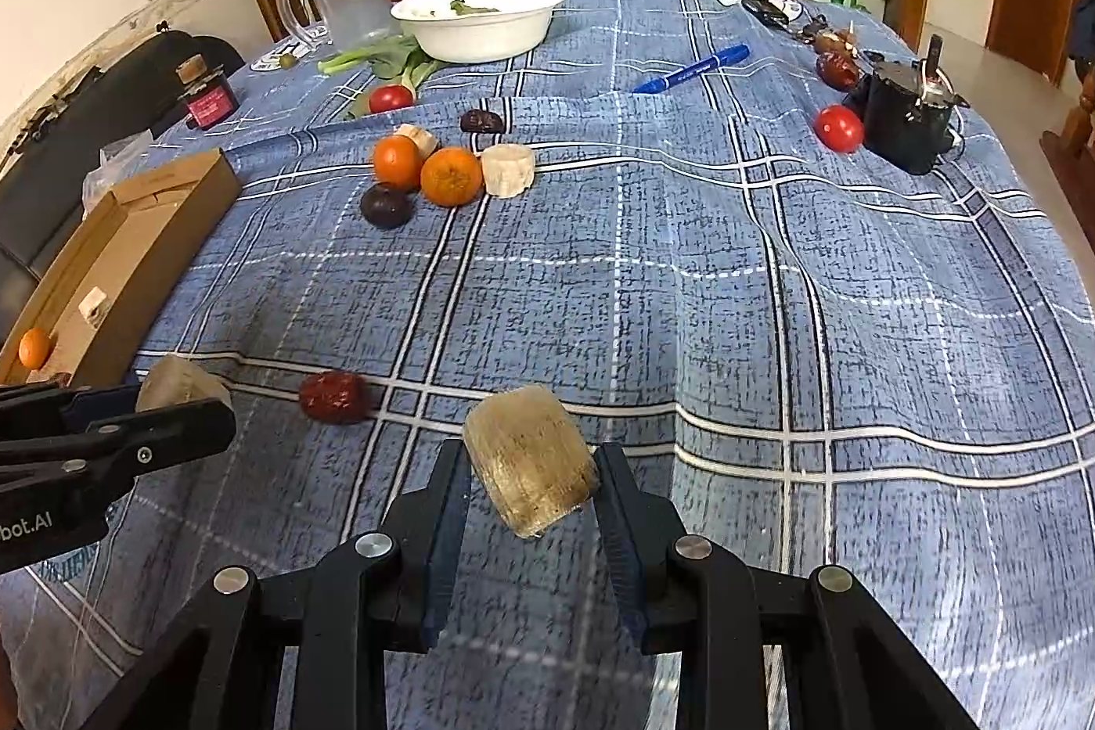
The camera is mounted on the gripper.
From where this photo was taken, how far away is the dark fruit at 383,203? Answer: 23.7 centimetres
Is the pale cut fruit chunk at 527,451's width under 1 centimetre? Reply YES or NO. Answer: NO
Figure out whether the pale cut fruit chunk at 527,451 or the white bowl at 453,37 is nearer the camera. Answer: The pale cut fruit chunk
From the camera, how far is the dark jar at 210,97? Answer: 41.8 centimetres
